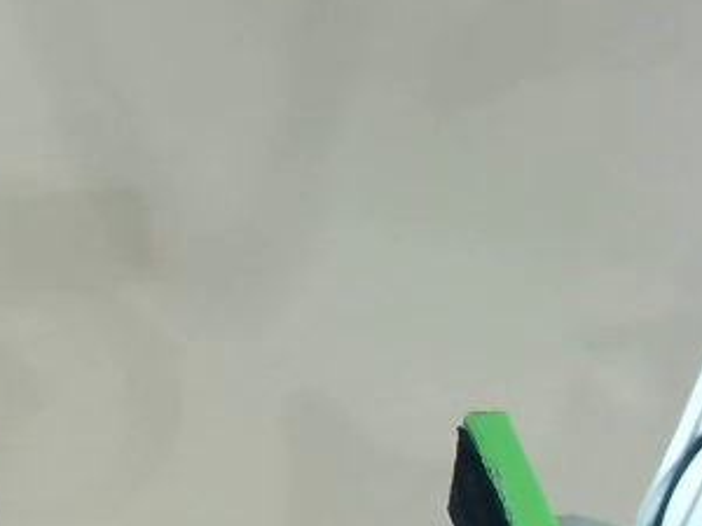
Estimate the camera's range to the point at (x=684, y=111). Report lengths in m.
0.324
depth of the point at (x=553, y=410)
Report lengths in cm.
32.1
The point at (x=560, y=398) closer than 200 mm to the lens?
no
